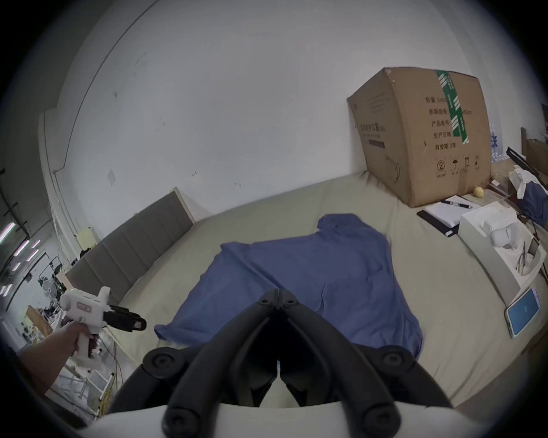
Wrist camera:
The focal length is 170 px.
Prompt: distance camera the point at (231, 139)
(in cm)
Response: About 107.8 centimeters

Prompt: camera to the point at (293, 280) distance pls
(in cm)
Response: About 41.9 centimeters

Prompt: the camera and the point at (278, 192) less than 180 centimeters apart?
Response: Yes

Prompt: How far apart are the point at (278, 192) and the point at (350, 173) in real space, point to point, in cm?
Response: About 52.7 centimeters

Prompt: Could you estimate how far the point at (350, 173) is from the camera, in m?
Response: About 1.034 meters

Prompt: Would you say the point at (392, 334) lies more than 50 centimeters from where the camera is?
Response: No

